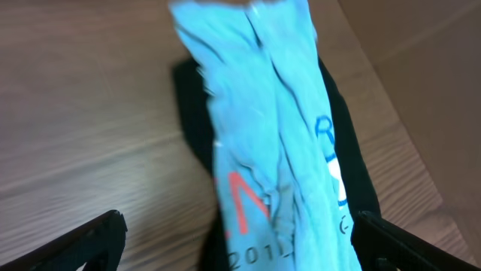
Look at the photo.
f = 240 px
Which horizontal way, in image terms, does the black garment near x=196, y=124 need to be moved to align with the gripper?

right

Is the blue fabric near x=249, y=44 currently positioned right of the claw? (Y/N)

Y

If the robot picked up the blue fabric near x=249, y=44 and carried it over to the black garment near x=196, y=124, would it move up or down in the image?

down

